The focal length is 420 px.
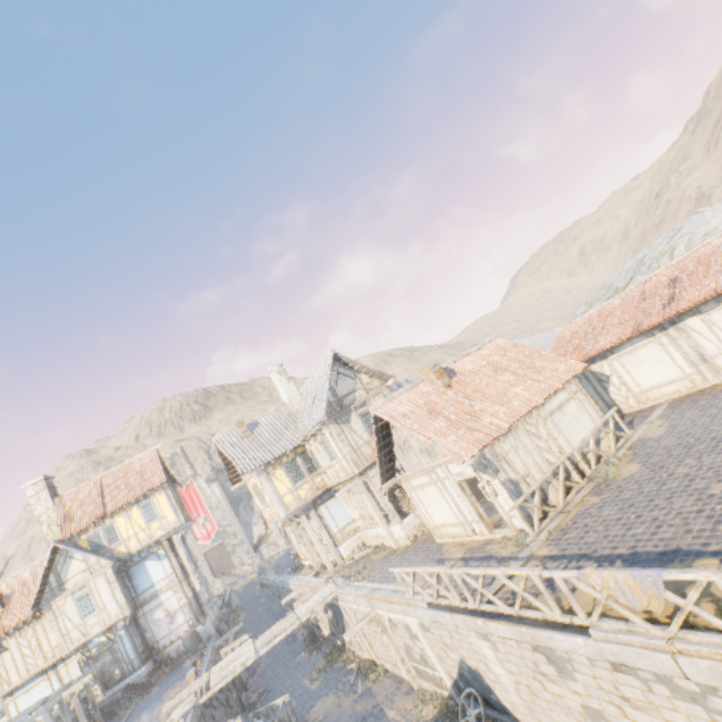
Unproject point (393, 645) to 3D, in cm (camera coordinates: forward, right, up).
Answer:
(1604, 114, -1053)

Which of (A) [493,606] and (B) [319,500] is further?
(B) [319,500]

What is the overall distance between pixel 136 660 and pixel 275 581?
376 inches

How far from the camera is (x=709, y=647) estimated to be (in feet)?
20.7

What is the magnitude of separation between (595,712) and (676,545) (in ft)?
12.0

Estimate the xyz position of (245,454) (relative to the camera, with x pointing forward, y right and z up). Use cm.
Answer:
(2403, -666, -532)

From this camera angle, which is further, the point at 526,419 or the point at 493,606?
the point at 526,419

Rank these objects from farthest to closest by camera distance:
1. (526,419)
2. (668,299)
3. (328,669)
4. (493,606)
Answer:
(328,669) > (668,299) > (526,419) > (493,606)

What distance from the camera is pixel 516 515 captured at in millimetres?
13459

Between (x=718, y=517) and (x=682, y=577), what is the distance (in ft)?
13.0

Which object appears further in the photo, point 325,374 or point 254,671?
point 254,671

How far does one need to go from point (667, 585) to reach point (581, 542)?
324 cm

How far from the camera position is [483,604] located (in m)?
10.8

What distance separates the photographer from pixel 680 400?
1706cm

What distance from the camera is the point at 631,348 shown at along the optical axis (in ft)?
59.4

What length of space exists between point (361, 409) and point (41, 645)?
24.3 meters

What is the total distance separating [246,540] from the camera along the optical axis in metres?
61.0

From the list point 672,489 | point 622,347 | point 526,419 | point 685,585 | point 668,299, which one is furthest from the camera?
point 622,347

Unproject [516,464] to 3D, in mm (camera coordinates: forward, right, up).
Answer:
(14132, 5016, -3382)

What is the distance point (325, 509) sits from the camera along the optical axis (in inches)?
970

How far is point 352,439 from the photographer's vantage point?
2140 centimetres

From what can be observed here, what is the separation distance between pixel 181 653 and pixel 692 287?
107 ft

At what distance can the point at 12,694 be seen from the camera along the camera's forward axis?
2473 centimetres
